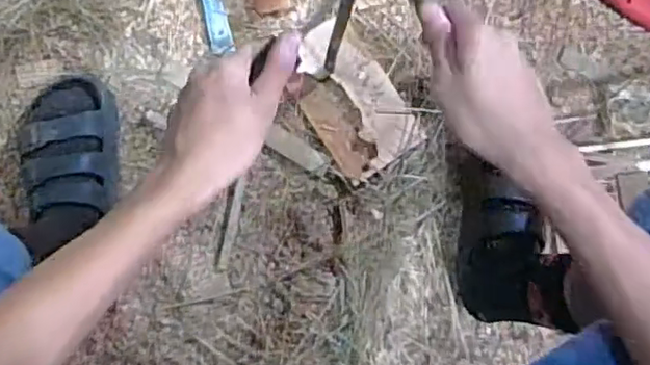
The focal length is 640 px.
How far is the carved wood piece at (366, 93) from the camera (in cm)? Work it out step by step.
Edge pixels: (304, 35), (393, 164)
Real size ≈ 19.9 cm
Size in pixels = √((393 − 304)² + (164 − 35)²) = 157 px
Depth = focal length × real size ÷ size in pixels = 640 × 19.9 ÷ 157 = 81.1 cm
